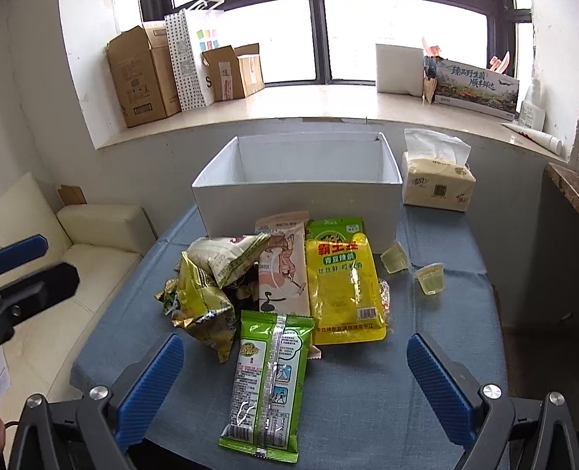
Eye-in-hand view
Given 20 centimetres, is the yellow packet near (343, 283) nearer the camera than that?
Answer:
no
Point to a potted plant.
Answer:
This image doesn't seem to have a potted plant in it.
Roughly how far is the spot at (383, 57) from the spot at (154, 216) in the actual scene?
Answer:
Close to 96.2 centimetres.
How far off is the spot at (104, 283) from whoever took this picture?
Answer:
76.9 centimetres or so.
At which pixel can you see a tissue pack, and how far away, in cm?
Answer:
(438, 182), 42.3 centimetres
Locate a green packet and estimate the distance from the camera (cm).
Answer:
(269, 373), 23.0 centimetres
